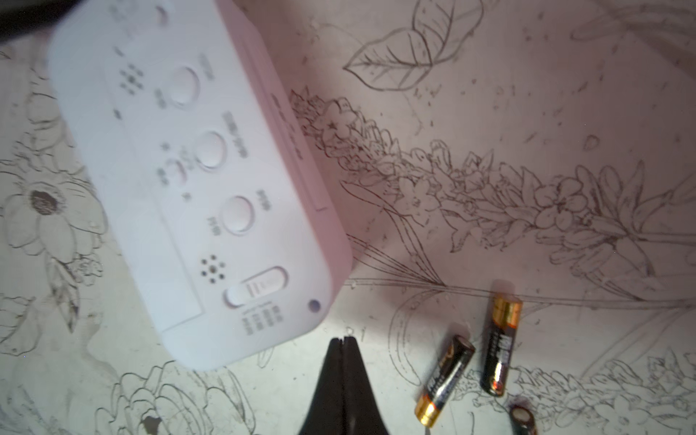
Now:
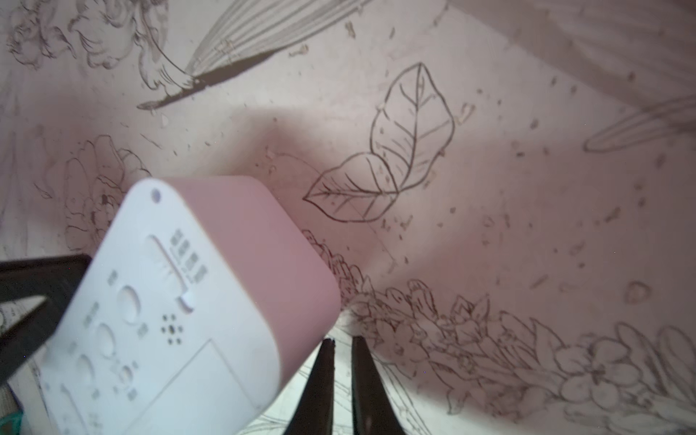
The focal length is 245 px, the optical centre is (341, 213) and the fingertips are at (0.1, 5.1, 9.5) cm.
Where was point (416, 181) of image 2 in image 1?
[447, 55]
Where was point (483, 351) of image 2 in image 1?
[484, 196]
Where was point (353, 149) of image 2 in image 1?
[397, 25]
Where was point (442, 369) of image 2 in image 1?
[450, 214]
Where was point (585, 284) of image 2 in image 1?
[560, 138]
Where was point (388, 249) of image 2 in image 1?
[417, 114]
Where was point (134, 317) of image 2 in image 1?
[188, 98]
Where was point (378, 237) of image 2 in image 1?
[409, 104]
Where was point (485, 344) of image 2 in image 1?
[486, 190]
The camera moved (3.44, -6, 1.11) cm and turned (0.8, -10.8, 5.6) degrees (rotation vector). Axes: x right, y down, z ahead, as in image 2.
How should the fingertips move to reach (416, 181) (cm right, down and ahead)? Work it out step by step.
Match in image 1: (447, 55)
Lens distortion: small
With the camera's turn undone = (447, 55) rotated by (-0.8, 10.8, -5.6) degrees = (488, 31)
Parallax in y = 31 - 181 = -150 px
Pixels from centre = 31 - 213 = -182 px
Depth = (focal length * move down - pixels from centre * move ahead) / parallax = (245 * (-6) - (-182) * 1.11) / (-150) = (-1470 - (-202.02)) / (-150) = -1267.98 / (-150) = 8.5 cm
Right of the camera = (x - centre x) * depth / focal length = (416 - 341) * 8.5 / 245 = 2.6 cm
Down from the camera = (y - centre y) * depth / focal length = (181 - 213) * 8.5 / 245 = -1.1 cm
Offset = (right, down, depth) - fingertips = (2.6, -1.1, 8.5) - (0.1, 5.1, 9.5) = (2.5, -6.2, -1.0) cm
If I closed now, would that point be between the fingertips? no
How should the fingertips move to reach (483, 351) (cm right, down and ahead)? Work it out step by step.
Match in image 1: (484, 196)
Lens distortion: small
With the camera's turn undone = (484, 196) rotated by (-0.8, 10.8, -5.6) degrees = (551, 179)
Parallax in y = 179 - 351 = -172 px
Pixels from centre = 179 - 213 = -34 px
Depth = (focal length * move down - pixels from centre * move ahead) / parallax = (245 * (-6) - (-34) * 1.11) / (-172) = (-1470 - (-37.74)) / (-172) = -1432.26 / (-172) = 8.3 cm
Right of the camera: about 4.8 cm
Down from the camera: about 4.4 cm
Offset = (right, down, depth) - fingertips = (4.8, 4.4, 8.3) - (0.1, 5.1, 9.5) = (4.7, -0.7, -1.2) cm
If I closed now, would that point be between the fingertips? maybe
